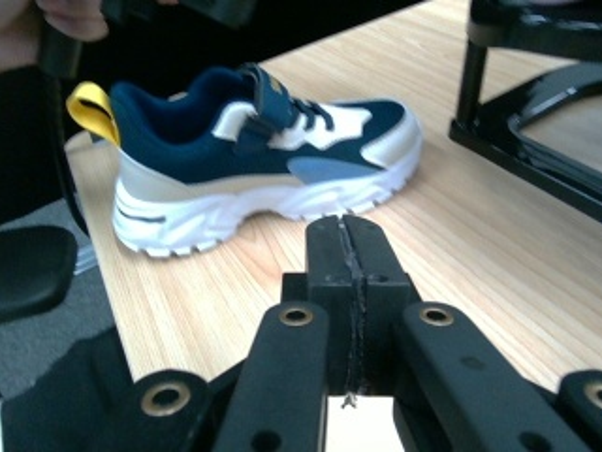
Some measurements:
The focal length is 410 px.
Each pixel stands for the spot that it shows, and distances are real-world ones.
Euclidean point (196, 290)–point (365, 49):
36 cm.
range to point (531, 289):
23 cm.
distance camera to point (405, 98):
39 cm.
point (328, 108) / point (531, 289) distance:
17 cm.
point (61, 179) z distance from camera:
38 cm.
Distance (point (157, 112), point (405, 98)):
24 cm.
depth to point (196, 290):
26 cm.
